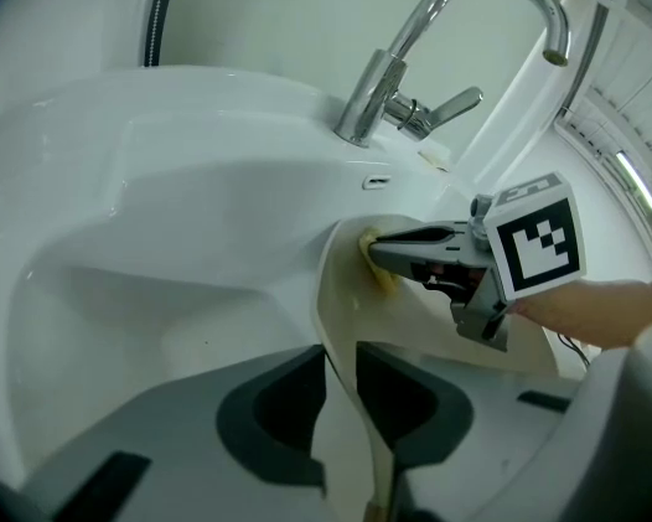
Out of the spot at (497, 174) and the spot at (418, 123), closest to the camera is the spot at (418, 123).
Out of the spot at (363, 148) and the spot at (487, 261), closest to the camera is the spot at (487, 261).
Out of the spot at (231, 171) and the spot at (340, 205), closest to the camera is the spot at (231, 171).
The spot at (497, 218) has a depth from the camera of 3 inches.
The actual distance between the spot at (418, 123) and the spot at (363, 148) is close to 3 inches.
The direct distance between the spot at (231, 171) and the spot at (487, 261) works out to 7 inches.
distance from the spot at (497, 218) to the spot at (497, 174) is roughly 89 inches
